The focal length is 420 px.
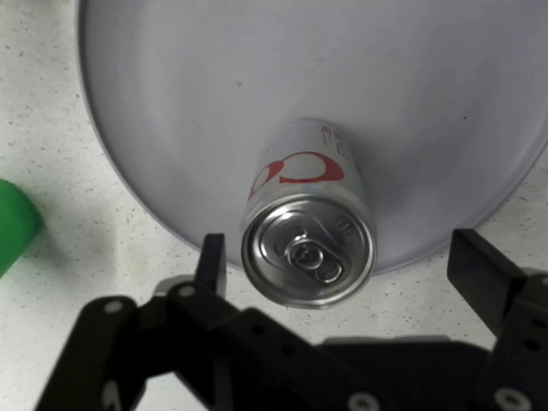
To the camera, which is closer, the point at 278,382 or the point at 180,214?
the point at 278,382

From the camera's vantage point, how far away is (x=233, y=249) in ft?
0.899

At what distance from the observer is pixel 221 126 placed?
0.249 metres

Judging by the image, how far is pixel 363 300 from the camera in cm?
29.5

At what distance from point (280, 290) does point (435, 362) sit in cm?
8.4

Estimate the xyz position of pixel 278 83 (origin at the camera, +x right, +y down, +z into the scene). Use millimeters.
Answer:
(2, -69, 237)

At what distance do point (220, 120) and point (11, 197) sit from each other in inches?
5.73

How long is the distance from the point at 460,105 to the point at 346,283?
0.134m

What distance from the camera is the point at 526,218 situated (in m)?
0.264

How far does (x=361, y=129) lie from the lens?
0.801 feet

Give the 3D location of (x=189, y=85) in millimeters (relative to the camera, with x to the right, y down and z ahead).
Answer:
(-49, -69, 240)

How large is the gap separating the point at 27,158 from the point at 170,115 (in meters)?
0.102

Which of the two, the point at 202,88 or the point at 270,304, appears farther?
the point at 270,304

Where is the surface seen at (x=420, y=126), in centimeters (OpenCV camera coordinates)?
(8.3, -4.5, 24.2)

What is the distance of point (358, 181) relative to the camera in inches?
7.18

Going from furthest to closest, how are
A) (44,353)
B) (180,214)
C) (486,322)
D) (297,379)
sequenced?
(44,353) > (180,214) > (486,322) > (297,379)

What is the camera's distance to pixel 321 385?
75 millimetres

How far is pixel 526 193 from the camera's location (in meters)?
0.258

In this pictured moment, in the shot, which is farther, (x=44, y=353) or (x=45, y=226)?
(x=44, y=353)

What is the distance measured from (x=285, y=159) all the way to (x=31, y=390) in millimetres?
324

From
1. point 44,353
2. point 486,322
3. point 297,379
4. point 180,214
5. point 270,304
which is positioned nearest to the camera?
point 297,379

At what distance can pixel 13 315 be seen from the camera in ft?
1.048

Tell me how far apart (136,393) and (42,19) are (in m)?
0.220
